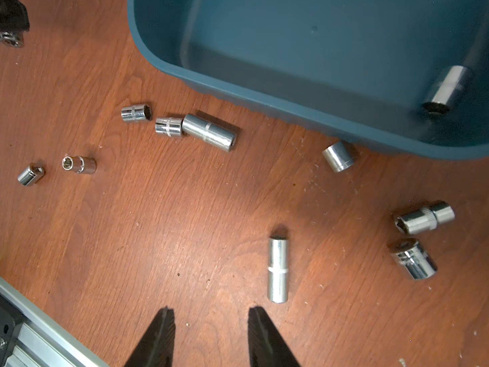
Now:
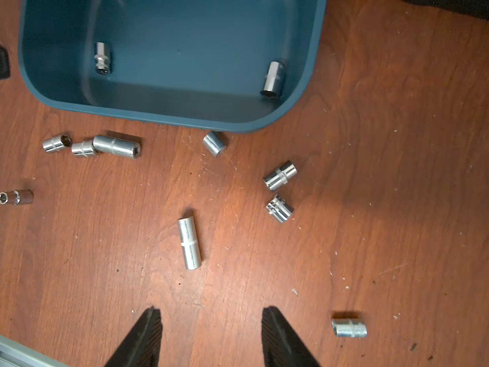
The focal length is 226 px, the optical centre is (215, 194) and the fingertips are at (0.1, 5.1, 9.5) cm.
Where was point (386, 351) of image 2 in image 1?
out of view
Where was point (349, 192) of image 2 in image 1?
out of view
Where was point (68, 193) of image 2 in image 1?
[137, 173]
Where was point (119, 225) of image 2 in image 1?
[191, 223]
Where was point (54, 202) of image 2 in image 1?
[119, 179]
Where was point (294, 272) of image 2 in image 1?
[408, 340]
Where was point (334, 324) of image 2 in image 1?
out of view
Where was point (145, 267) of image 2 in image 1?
[212, 280]
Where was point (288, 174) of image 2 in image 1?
[441, 218]
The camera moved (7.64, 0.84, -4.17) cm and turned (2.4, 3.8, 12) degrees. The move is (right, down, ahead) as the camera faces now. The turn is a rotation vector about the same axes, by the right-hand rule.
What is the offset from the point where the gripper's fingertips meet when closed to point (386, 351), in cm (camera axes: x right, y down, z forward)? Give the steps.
Match in image 1: out of view, so can't triangulate
Depth ≈ 20.6 cm
Right of the camera ≈ 15.6 cm
Down from the camera ≈ 13.3 cm
From the fingertips = (right, down, depth) - fingertips = (15.6, 13.3, 20.6) - (0.1, 5.1, 9.5) = (15.5, 8.2, 11.1) cm
Would closing now pinch that exact spot? no
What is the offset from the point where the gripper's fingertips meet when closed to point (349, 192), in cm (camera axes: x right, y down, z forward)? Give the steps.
Match in image 1: out of view, so can't triangulate
Depth ≈ 20.8 cm
Right of the camera = (x - centre x) * depth / focal length = (349 - 215) * 20.8 / 226 = 12.3 cm
Down from the camera = (y - centre y) * depth / focal length = (192 - 194) * 20.8 / 226 = -0.2 cm
From the fingertips = (right, down, depth) - fingertips = (12.3, -0.2, 20.8) - (0.1, 5.1, 9.5) = (12.2, -5.3, 11.3) cm
Would closing now pinch that exact spot? no
